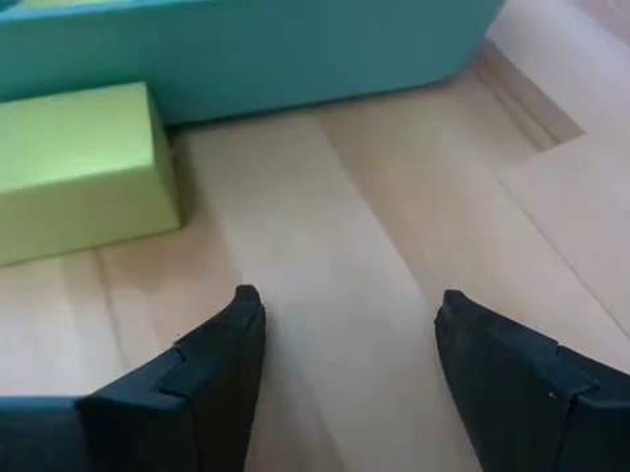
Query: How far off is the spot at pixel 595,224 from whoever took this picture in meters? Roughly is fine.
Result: approx. 0.13 metres
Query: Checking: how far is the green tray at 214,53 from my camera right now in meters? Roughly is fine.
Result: approx. 0.11 metres
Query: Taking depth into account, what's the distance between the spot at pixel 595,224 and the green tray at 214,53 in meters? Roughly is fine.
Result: approx. 0.12 metres
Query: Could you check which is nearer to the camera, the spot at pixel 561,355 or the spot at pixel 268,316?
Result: the spot at pixel 561,355
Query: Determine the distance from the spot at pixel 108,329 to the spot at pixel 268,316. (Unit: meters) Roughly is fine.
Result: approx. 0.04 metres
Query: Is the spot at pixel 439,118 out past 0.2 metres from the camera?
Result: no
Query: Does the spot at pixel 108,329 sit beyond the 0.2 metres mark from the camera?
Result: no
